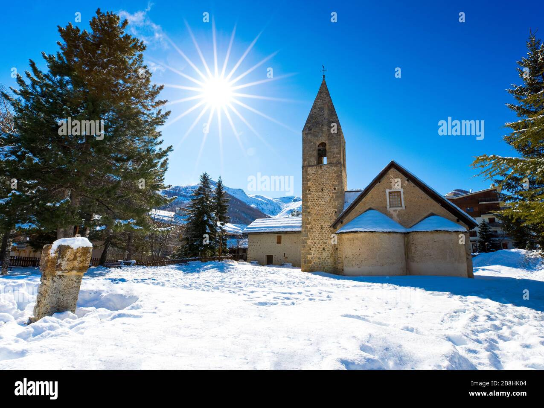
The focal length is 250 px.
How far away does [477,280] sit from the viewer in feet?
39.8

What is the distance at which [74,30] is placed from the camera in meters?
14.5

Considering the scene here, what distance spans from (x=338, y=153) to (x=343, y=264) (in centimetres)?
902

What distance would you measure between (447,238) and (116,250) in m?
37.1

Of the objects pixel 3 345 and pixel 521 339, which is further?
pixel 521 339

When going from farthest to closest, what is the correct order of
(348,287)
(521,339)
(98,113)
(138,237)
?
(138,237) → (98,113) → (348,287) → (521,339)

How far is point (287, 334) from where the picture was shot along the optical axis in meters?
3.74

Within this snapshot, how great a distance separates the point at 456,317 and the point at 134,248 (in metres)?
27.2

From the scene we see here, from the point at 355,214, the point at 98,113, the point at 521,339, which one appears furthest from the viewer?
the point at 355,214

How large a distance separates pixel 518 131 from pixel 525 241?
23751 millimetres

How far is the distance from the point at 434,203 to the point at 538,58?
14.2 m

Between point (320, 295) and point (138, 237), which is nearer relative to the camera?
point (320, 295)

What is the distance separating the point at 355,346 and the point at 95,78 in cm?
1770

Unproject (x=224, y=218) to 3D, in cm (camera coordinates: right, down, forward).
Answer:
(-594, 180, 3163)

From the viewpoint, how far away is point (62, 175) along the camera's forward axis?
44.3 feet

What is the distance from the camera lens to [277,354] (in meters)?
2.97

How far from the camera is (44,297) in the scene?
4653 millimetres

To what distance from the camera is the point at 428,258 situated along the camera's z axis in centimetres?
1477

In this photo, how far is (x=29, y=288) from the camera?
6409 millimetres

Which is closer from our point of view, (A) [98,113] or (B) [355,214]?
(A) [98,113]

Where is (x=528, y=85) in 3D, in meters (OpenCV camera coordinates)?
(18.69, -8.61, 18.57)

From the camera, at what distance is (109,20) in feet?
49.3

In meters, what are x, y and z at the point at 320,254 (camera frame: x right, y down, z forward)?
(3.78, 3.93, 19.85)
